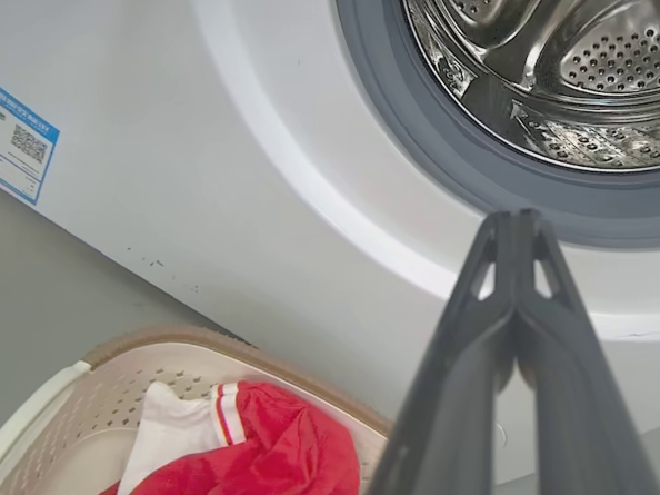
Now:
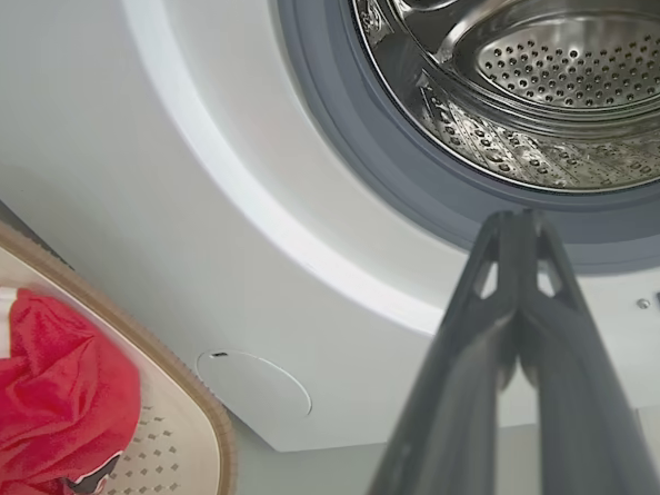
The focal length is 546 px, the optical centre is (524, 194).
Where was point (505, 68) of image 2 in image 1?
[588, 71]
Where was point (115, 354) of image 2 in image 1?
[324, 419]
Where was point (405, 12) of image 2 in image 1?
[481, 55]
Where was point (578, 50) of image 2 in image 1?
[654, 27]
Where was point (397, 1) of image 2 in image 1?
[471, 48]
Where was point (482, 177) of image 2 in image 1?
[599, 177]
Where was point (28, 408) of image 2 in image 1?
[269, 480]
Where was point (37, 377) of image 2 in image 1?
[269, 451]
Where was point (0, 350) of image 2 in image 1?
[237, 437]
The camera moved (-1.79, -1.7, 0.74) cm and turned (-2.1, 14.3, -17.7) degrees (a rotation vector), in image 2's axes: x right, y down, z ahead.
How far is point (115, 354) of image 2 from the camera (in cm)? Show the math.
In image 1: (324, 419)
Lens distortion: too large to triangulate
Depth: about 35.4 cm
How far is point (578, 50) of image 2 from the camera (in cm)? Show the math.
In image 1: (654, 27)
Lens distortion: small
Corrected for the turn = (654, 27) rotated by (2.1, -14.3, 17.7) degrees = (564, 38)
Parallax in x = 564 - 578 = -14 px
Pixels from centre = 564 - 524 = 40 px
Depth = (focal length * move right - pixels from centre * move ahead) / parallax = (546 * (-1.79) - 40 * 0.74) / (-14) = (-977.34 - 29.6) / (-14) = -1006.94 / (-14) = 71.9 cm
